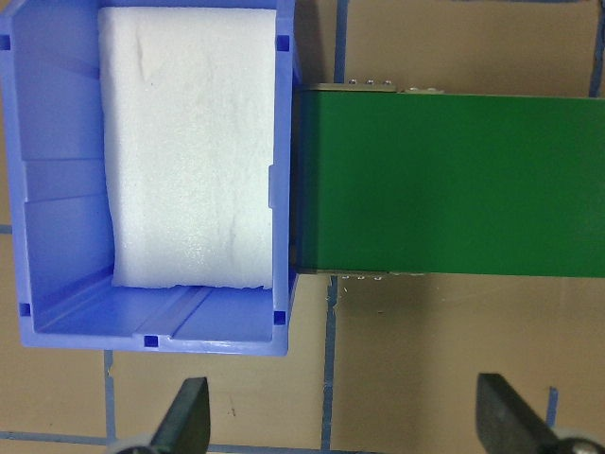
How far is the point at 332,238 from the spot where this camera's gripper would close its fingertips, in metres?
0.21

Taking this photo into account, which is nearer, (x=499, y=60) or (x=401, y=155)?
(x=401, y=155)

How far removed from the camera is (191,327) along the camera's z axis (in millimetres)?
344

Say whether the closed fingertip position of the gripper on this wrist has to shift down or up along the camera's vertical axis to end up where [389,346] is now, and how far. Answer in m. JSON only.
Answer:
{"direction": "down", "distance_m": 0.067}

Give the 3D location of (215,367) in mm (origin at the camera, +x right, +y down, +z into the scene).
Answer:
(-98, 150, 466)

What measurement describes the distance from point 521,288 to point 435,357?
0.11m

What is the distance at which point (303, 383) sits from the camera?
0.47m

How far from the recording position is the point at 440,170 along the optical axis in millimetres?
359

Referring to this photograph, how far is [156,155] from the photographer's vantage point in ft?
1.32

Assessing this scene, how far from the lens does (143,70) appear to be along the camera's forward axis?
395 mm

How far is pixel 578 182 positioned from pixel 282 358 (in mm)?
322

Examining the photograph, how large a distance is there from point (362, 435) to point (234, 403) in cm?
14.2

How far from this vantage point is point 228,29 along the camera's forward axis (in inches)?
15.23

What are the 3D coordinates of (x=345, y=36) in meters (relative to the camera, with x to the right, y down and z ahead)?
(0.036, -0.178, 0.410)

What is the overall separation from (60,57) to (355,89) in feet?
0.78

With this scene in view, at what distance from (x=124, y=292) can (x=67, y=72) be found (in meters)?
0.20

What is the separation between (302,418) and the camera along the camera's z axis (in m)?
0.47

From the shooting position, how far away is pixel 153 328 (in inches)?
13.30

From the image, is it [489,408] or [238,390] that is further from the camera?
[238,390]

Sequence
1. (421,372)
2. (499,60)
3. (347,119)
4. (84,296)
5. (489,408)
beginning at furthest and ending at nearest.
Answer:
(421,372) > (499,60) > (84,296) > (347,119) > (489,408)

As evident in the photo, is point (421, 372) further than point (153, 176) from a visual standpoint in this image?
Yes

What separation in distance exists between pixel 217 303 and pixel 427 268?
0.19 m

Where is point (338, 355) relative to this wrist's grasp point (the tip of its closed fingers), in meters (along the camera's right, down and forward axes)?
(0.022, 0.077, 0.299)

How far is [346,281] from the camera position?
1.464 feet

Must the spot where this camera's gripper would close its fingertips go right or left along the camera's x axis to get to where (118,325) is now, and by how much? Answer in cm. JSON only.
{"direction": "left", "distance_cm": 16.1}

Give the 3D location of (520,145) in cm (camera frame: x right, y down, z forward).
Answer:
(17.4, -6.6, 35.5)

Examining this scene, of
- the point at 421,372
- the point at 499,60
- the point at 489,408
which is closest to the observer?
the point at 489,408
